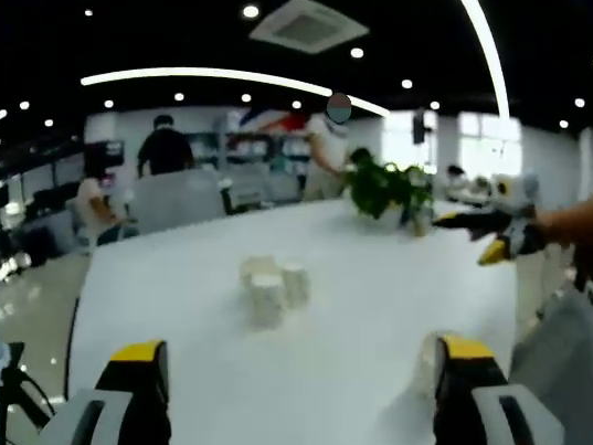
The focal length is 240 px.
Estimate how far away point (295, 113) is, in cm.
585.8
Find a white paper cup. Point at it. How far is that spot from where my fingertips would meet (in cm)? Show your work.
Where the fingertips would meet: at (288, 333), depth ≈ 12.4 cm
White paper cup: at (265, 286), depth ≈ 36.1 cm
Forward = object depth - fingertip depth = 36.1 - 12.4 = 23.7 cm
Right of the fingertips ≈ -4.0 cm
Down from the fingertips ≈ 1.7 cm
Total distance = √(forward² + right² + down²) = √(23.7² + (-4.0)² + 1.7²) = 24.1 cm
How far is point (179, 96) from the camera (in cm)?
384.7
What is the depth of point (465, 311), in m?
0.38
